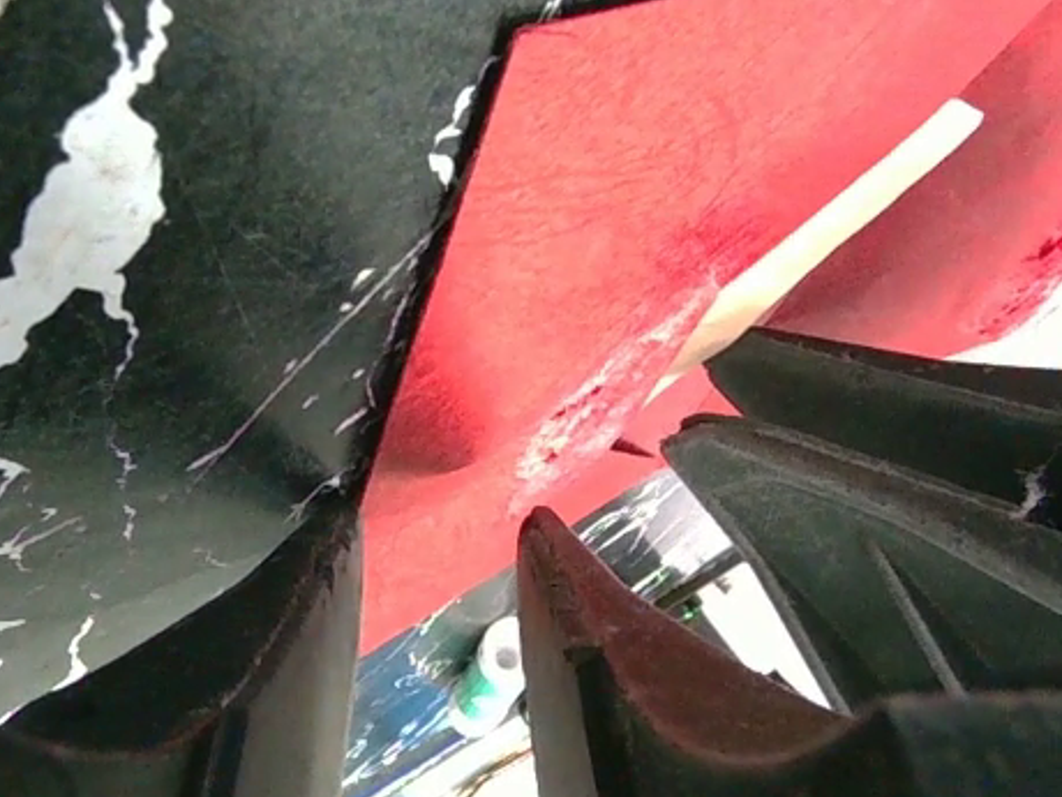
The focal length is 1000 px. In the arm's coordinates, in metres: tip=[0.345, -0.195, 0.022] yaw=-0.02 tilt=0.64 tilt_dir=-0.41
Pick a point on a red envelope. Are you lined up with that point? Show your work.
Red envelope: pixel (700, 107)
Where the gripper would land if it went straight down: (417, 486)
Gap right in the image ≈ 0.039 m
Gap up in the image ≈ 0.058 m
Image right, in the arm's axes = (cos(yaw), sin(yaw)) = (cos(-0.02), sin(-0.02)) = (1.000, -0.020)
Image up, in the arm's axes = (-sin(yaw), cos(yaw)) = (0.020, 1.000)
Move = gap right * image right + gap up * image up = 0.039 * (1.000, -0.020) + 0.058 * (0.020, 1.000) = (0.040, 0.057) m
Target = tip + move = (0.345, -0.195) + (0.040, 0.057) = (0.385, -0.138) m
Distance to move = sqrt(0.040^2 + 0.057^2) = 0.070 m
Lined up (within 0.02 m)? 0.070 >= 0.02, so no
